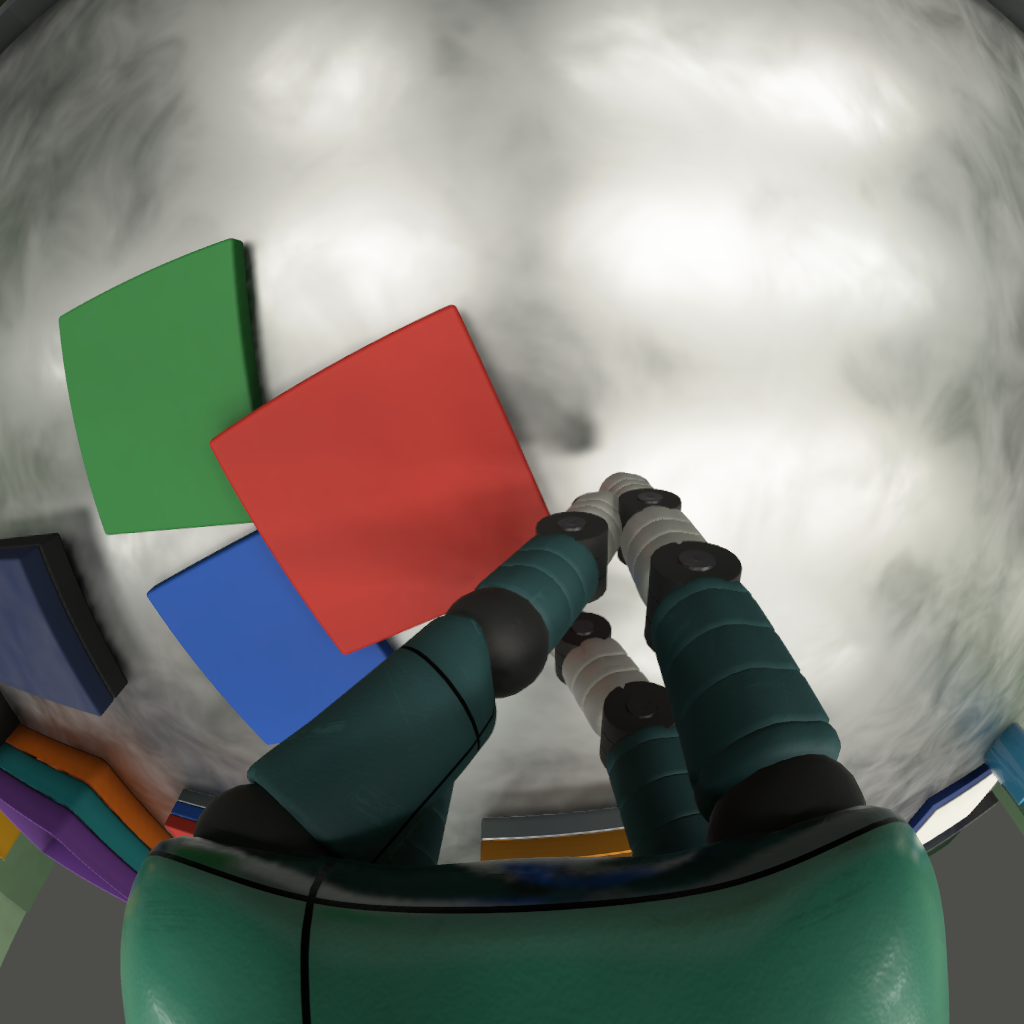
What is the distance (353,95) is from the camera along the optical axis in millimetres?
111

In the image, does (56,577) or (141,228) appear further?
(56,577)

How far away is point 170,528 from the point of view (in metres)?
0.163

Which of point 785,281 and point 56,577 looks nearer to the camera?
point 785,281

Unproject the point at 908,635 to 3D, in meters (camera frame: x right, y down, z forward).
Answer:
(0.252, 0.079, 0.209)

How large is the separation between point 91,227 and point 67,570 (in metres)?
0.187

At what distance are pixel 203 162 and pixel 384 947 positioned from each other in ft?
0.733

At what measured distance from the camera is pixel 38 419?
0.490ft

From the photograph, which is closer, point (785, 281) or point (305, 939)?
point (305, 939)

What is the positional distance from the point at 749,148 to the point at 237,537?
0.860ft

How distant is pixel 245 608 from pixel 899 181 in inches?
14.00

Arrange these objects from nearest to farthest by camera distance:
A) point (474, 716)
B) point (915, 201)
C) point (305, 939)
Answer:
point (305, 939) → point (474, 716) → point (915, 201)

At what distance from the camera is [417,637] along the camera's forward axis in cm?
6.6

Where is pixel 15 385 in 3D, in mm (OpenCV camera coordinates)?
(-276, -70, 140)

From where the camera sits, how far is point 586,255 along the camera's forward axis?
5.44 inches

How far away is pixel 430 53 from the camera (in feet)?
0.346

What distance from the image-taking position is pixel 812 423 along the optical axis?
16.0cm

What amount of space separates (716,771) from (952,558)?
0.286 metres

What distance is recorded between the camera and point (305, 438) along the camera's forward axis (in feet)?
0.469

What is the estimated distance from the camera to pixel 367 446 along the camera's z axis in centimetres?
14.7

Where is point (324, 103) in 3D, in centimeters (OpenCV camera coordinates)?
(-6.9, -14.9, 11.1)

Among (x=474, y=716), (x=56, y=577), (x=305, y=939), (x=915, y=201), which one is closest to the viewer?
(x=305, y=939)

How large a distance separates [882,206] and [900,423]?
0.101 m
